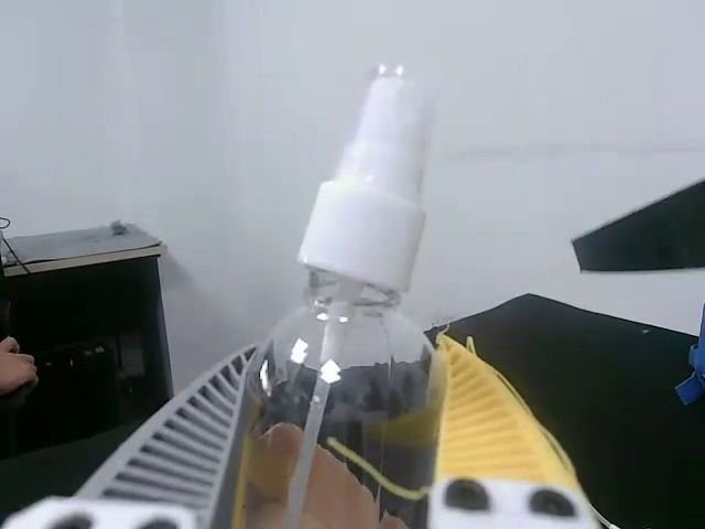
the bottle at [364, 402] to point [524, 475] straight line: 32 millimeters.
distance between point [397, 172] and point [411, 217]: 10 millimeters.
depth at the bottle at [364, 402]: 101 millimeters.
